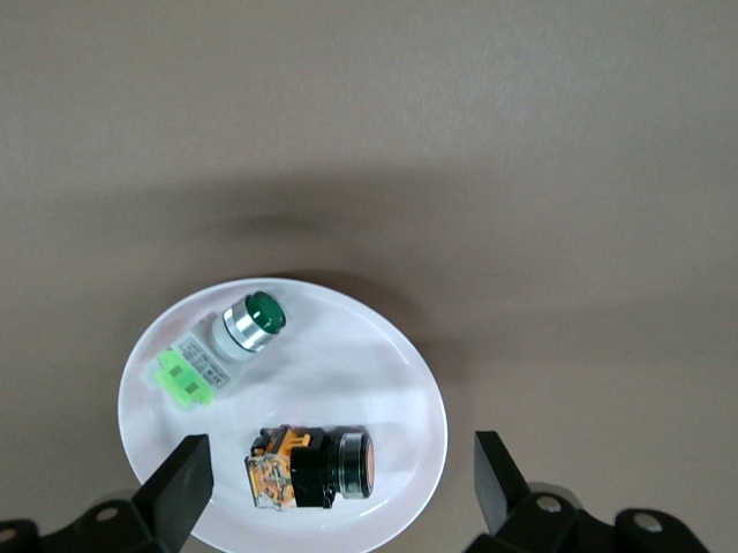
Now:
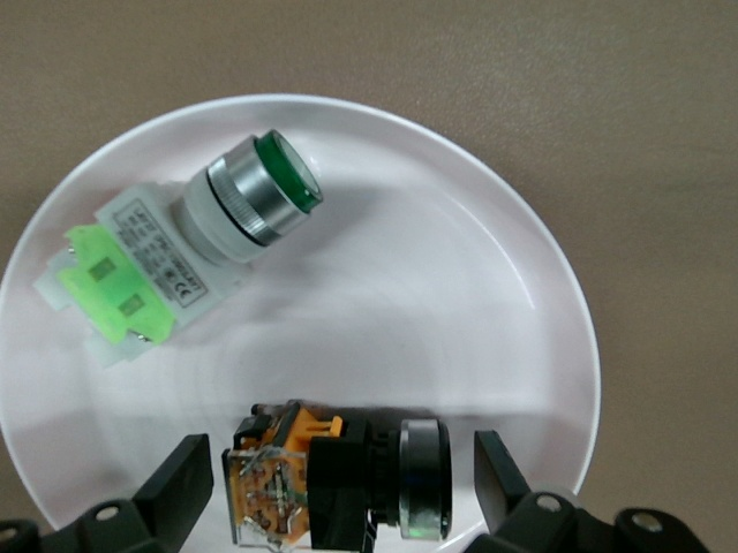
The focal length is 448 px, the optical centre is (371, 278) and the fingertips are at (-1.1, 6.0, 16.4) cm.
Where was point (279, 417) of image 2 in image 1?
[275, 436]
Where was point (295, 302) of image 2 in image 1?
[279, 371]
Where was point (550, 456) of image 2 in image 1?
[433, 449]
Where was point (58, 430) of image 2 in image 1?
[154, 448]
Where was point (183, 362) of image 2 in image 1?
[219, 408]
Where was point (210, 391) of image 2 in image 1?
[236, 423]
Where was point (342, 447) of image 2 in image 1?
[307, 452]
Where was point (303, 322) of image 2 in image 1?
[284, 381]
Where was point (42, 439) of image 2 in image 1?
[147, 453]
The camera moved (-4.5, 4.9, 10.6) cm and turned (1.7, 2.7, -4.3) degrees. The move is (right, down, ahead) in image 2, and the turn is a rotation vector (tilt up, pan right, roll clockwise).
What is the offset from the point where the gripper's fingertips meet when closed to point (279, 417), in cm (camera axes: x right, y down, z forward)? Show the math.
In image 1: (275, 436)
Lens distortion: small, but the point shifts too little to triangulate reliably
Depth ≈ 15.0 cm
Right of the camera = (x - centre x) × depth / focal length = (279 - 371) × 15.0 / 448 = -3.1 cm
Down from the camera = (y - centre y) × depth / focal length = (417 - 278) × 15.0 / 448 = 4.7 cm
From the fingertips = (right, down, depth) - fingertips = (-3.1, 4.7, 15.0) - (-1.1, 6.0, 16.4) = (-2.0, -1.3, -1.4) cm
Between the fingers? maybe
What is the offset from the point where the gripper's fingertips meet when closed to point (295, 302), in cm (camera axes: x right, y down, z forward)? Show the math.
In image 1: (279, 371)
Lens distortion: small
Corrected for the turn = (279, 371) rotated by (-1.7, -2.7, 4.3) degrees = (249, 378)
Shift in y = 378 - 302 = 76 px
Pixels from centre = 378 - 278 = 100 px
Depth = (focal length × move down - pixels from centre × move ahead) / shift = (448 × 4.9 - 100 × 10.6) / 76 = (2195.2 - 1060) / 76 = 1135.2 / 76 = 14.9 cm
Right of the camera = (x - centre x) × depth / focal length = (295 - 371) × 14.9 / 448 = -2.5 cm
Down from the camera = (y - centre y) × depth / focal length = (302 - 278) × 14.9 / 448 = 0.8 cm
From the fingertips = (right, down, depth) - fingertips = (-2.5, 0.8, 14.9) - (-1.1, 6.0, 16.4) = (-1.4, -5.2, -1.5) cm
Between the fingers? no
